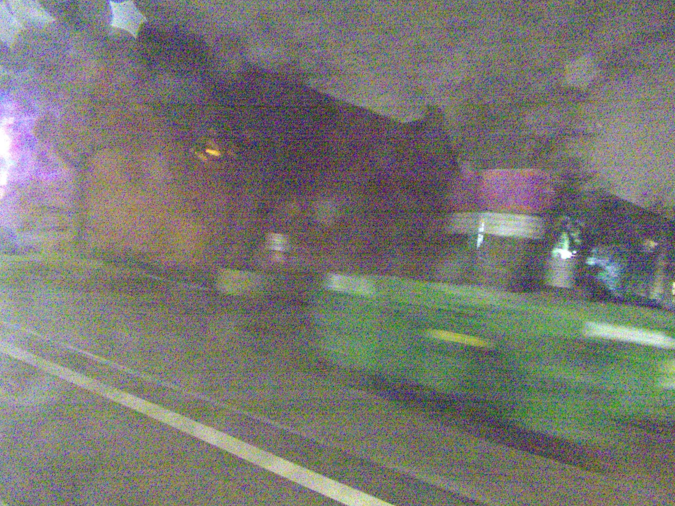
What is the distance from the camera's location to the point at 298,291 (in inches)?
1085

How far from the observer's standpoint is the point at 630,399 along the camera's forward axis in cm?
468

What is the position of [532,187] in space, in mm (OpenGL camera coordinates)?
(2772, 898, -6315)

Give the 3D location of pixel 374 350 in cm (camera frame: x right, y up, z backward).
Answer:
(45, -115, -536)

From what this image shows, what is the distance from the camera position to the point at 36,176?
22.0 metres

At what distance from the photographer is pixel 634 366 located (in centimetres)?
467

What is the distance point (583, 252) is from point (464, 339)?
6121 cm

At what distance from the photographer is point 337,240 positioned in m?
31.4

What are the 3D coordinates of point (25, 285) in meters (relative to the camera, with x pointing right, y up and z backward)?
(-8.01, -0.82, -11.33)

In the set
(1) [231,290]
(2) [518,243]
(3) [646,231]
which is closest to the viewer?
(2) [518,243]

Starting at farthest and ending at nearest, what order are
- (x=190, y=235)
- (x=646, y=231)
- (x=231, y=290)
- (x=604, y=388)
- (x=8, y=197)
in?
(x=646, y=231)
(x=190, y=235)
(x=8, y=197)
(x=231, y=290)
(x=604, y=388)

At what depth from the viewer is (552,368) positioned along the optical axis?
3964 millimetres

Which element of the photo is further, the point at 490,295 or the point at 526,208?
the point at 526,208

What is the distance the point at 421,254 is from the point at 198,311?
2633 cm

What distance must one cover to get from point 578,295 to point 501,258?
15100 mm

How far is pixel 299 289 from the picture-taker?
27.5 metres

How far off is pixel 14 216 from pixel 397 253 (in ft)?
78.6

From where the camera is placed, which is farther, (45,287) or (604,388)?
(45,287)

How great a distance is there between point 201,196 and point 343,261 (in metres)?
10.8

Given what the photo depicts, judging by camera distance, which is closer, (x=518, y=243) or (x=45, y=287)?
(x=518, y=243)

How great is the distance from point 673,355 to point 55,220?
2520 cm

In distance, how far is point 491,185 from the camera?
20.9ft

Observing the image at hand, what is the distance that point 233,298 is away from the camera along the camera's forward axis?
53.4 ft
